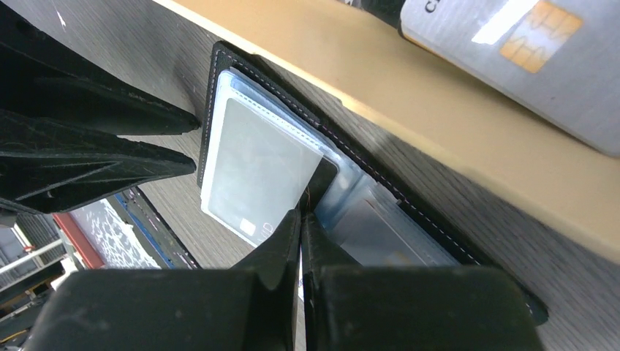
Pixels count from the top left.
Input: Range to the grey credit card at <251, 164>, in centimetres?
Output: 14.8 cm
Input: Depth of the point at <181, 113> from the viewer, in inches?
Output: 6.7 in
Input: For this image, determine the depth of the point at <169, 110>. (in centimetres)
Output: 16.7 cm
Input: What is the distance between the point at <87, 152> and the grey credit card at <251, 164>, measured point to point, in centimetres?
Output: 7.0 cm
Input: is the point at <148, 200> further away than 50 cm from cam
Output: nope
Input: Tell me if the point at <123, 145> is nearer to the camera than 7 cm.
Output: nope
